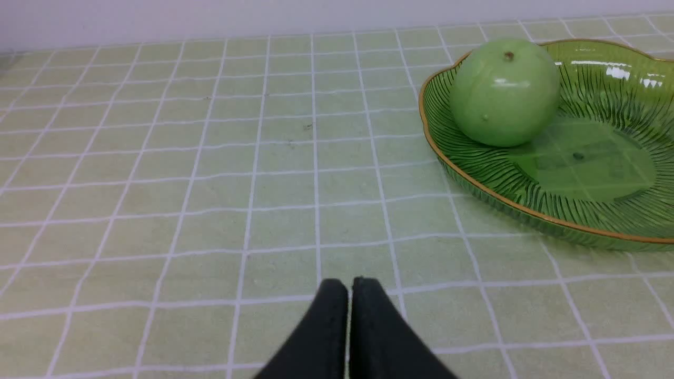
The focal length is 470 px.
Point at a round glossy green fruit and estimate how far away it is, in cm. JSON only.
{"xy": [503, 95], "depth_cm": 33.9}
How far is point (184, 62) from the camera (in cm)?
51.2
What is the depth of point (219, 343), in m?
0.263
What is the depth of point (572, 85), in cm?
42.4
